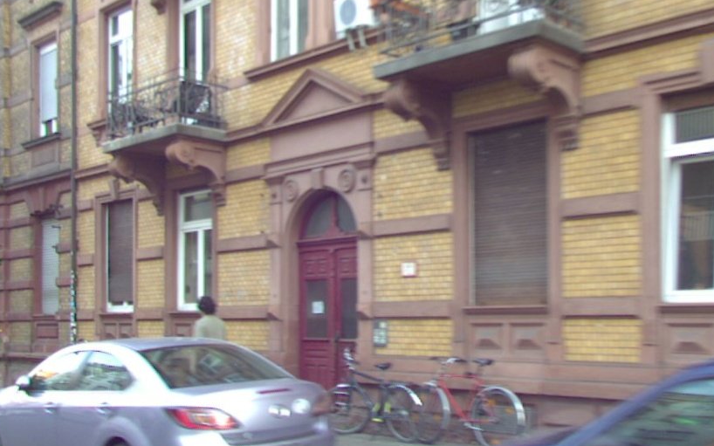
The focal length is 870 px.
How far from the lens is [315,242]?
1357 cm

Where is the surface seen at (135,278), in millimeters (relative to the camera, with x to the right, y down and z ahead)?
(-4045, 1011, 15970)

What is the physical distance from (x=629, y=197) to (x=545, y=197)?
1.16 meters

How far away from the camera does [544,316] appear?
9.71 metres

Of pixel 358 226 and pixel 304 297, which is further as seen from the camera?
pixel 304 297

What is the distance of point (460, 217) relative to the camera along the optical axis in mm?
10749

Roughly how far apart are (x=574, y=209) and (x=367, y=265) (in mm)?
3247

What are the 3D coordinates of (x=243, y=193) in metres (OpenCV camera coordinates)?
(-1.78, -0.45, 13.85)

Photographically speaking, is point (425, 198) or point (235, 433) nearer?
point (235, 433)

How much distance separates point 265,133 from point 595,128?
5532 millimetres

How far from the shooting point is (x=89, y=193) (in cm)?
1742

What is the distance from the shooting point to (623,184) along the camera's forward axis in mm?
9220

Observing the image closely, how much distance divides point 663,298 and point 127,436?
5426 millimetres

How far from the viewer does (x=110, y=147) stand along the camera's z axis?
671 inches

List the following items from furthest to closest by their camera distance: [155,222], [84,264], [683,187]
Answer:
[84,264] → [155,222] → [683,187]

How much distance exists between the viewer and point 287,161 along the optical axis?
1317cm

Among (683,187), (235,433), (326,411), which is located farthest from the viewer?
(683,187)

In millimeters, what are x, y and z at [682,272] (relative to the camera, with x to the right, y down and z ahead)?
(3326, 493, 8869)

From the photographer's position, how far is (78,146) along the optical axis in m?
17.9

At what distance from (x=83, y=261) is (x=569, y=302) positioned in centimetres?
1116

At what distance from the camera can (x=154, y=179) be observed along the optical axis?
15422 mm

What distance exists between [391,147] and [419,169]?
532 mm
